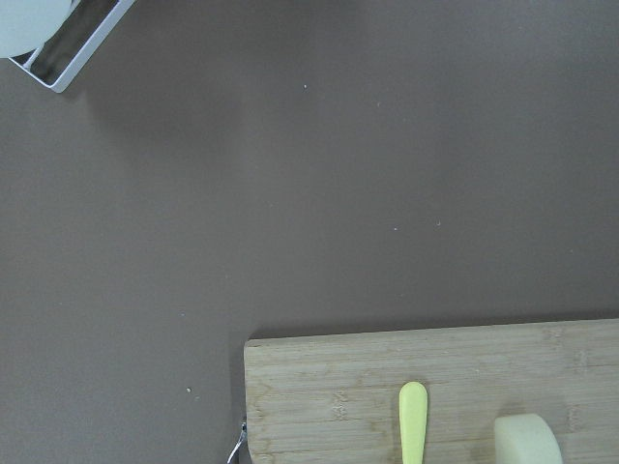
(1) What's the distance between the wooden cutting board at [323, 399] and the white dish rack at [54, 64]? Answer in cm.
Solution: 33 centimetres
